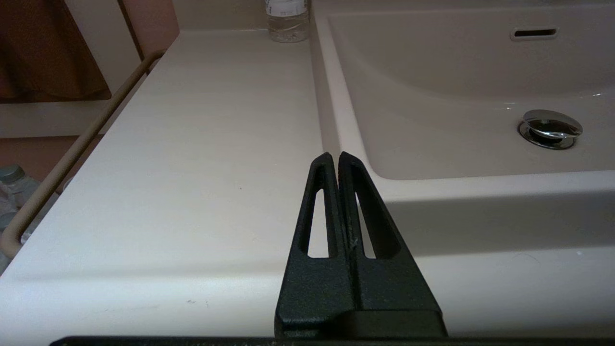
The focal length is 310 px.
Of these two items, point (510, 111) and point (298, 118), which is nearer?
point (298, 118)

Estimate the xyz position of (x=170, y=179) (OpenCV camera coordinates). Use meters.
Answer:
(-0.132, 0.002, 0.299)

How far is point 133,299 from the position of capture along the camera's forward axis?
21.4 centimetres

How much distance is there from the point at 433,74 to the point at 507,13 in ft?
0.411

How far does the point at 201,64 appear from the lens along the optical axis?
479mm

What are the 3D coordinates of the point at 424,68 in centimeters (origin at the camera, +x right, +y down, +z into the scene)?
(18.1, -16.8, 48.2)

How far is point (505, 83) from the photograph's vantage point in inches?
19.40

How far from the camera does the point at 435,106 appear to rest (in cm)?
48.4

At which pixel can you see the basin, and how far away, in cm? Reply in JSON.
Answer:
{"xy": [457, 110], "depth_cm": 48.1}

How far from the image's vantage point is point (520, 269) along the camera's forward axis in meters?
0.205

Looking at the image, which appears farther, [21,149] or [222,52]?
[21,149]

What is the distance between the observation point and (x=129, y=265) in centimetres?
23.4

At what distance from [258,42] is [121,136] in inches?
11.56

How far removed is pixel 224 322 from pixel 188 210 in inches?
4.24

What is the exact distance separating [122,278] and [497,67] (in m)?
0.555

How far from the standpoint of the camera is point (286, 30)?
1.700 ft

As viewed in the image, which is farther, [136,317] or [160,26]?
[160,26]

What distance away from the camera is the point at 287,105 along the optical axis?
0.388m
